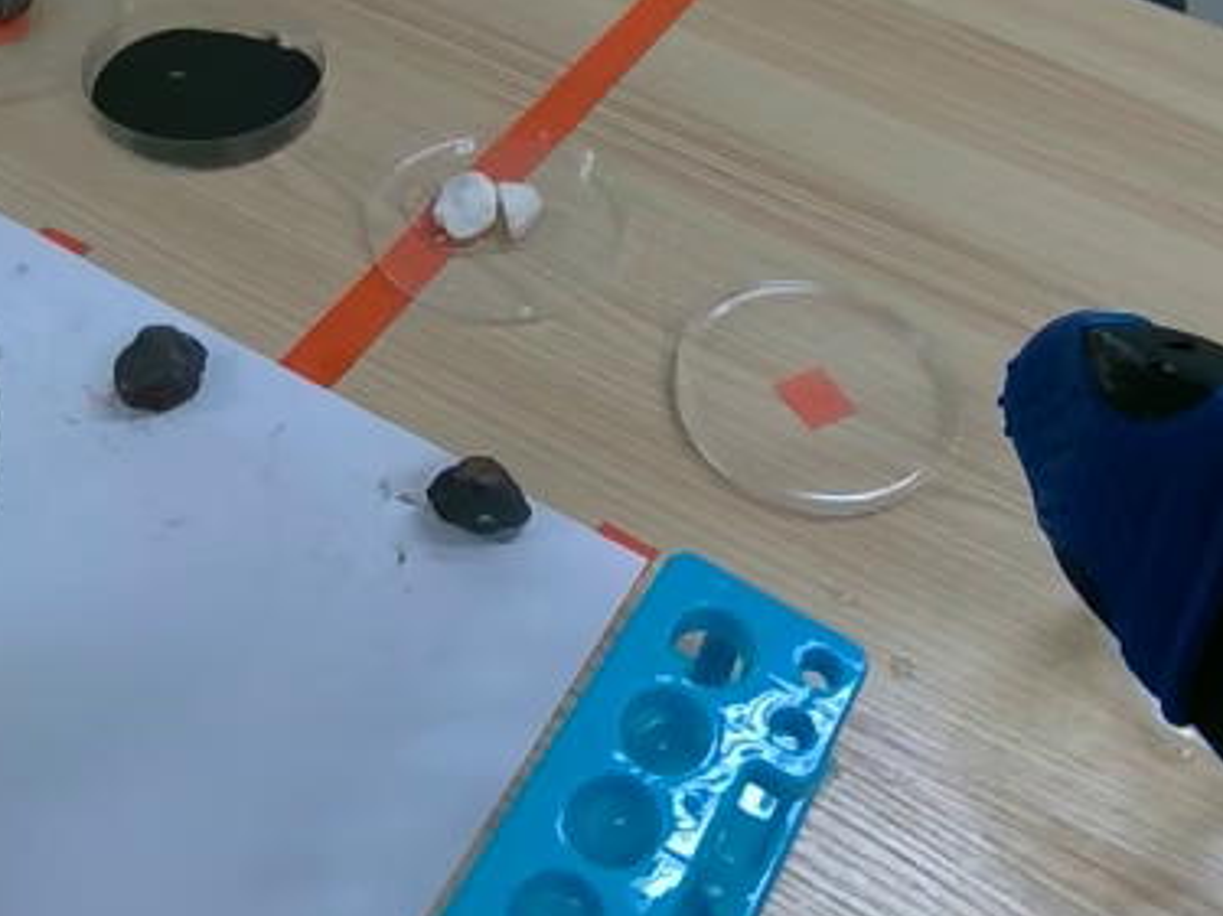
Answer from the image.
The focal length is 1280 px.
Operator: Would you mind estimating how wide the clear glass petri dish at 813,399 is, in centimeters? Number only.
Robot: 9.1
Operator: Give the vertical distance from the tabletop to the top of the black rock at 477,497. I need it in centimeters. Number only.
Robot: 2.0
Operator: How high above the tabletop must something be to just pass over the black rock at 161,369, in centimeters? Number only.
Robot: 2.0
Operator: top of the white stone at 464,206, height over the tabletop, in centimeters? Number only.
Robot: 1.5
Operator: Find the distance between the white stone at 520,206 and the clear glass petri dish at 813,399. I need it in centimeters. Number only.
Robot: 12.2
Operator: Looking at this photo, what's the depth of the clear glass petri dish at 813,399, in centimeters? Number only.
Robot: 41.8
